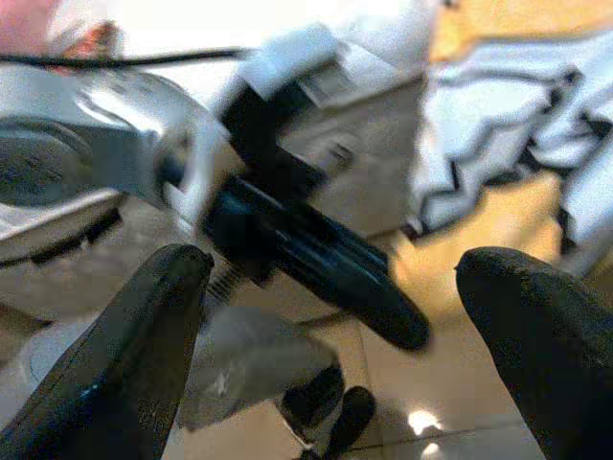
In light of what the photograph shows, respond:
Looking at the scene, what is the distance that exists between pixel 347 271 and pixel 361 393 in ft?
2.04

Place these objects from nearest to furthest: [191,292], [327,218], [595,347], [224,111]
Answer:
1. [595,347]
2. [191,292]
3. [224,111]
4. [327,218]

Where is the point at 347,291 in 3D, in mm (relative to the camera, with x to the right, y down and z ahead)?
(19, 30, 179)

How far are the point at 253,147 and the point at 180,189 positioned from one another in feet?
0.14

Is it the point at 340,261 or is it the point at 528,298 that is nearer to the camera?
the point at 528,298

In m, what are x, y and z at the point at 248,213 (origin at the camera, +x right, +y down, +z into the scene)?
(-0.026, -0.006, 0.180)

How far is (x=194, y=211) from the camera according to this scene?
181 millimetres

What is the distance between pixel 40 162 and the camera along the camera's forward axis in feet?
0.59

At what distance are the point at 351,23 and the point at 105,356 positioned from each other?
0.39 meters

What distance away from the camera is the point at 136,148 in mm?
191

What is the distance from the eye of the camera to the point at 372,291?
178 mm

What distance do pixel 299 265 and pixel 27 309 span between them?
35.15 inches

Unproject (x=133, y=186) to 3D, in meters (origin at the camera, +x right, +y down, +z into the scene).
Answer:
(-0.090, -0.021, 0.203)

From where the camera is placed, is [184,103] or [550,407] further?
[184,103]

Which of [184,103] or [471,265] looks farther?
[184,103]

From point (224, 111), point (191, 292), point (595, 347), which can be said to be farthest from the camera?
point (224, 111)

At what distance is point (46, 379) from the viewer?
0.06 meters

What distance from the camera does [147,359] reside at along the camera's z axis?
0.216ft

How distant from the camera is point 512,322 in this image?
0.267 ft

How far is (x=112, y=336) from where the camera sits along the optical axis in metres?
0.06

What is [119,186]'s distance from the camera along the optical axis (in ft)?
0.67
